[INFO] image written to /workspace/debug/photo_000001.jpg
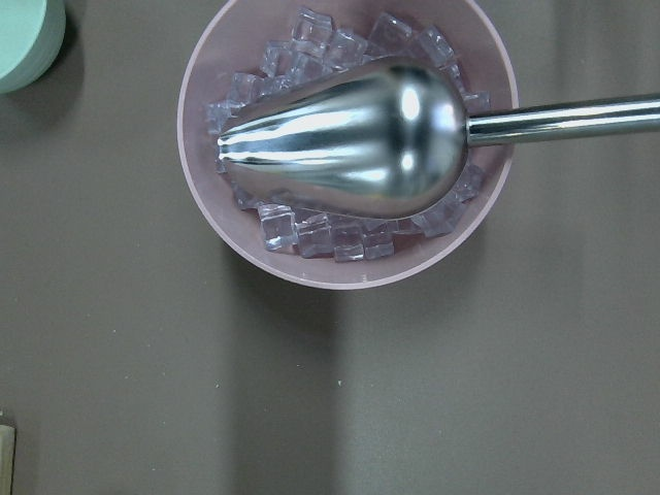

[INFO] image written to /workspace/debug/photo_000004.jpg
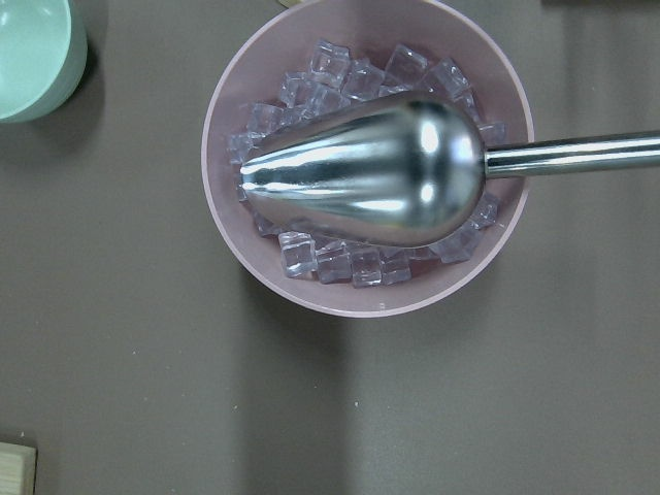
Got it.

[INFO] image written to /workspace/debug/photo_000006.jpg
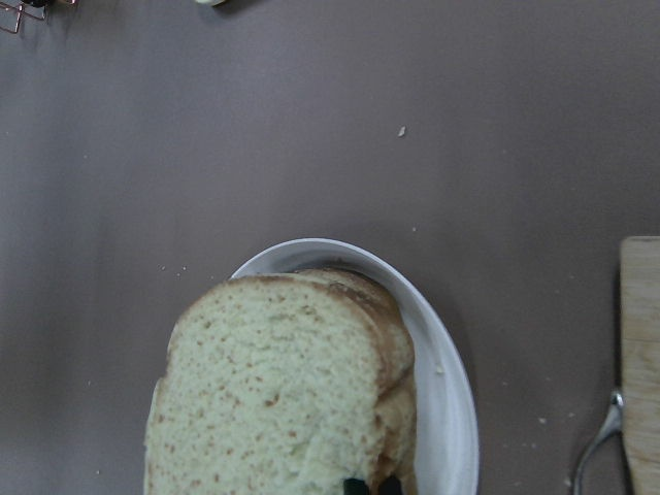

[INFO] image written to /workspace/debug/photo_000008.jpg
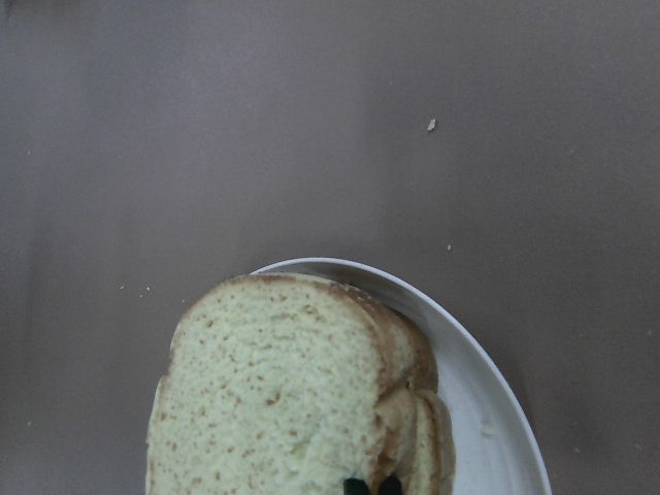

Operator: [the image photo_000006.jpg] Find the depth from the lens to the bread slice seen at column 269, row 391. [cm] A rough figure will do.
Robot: It's 16 centimetres away.
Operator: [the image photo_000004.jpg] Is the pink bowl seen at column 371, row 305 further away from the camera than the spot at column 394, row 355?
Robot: no
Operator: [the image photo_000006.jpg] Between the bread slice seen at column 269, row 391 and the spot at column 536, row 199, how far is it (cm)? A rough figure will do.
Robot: Roughly 16 centimetres in a straight line.
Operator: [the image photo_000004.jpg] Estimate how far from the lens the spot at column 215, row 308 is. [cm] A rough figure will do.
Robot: It's about 39 centimetres away.
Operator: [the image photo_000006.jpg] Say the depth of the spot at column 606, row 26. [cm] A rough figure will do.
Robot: Looks like 22 centimetres.
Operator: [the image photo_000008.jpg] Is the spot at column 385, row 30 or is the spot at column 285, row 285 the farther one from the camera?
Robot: The spot at column 385, row 30 is more distant.
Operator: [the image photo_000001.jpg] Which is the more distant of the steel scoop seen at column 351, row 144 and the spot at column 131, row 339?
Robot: My answer is the spot at column 131, row 339.
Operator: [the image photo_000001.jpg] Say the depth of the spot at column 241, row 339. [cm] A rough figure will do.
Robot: The spot at column 241, row 339 sits about 38 centimetres away.
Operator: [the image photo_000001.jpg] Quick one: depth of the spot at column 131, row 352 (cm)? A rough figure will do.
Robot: It's roughly 39 centimetres from the lens.
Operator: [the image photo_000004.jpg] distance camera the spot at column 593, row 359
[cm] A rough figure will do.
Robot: Around 36 centimetres.
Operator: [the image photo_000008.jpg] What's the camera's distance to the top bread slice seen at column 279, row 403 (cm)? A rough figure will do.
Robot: That's 15 centimetres.
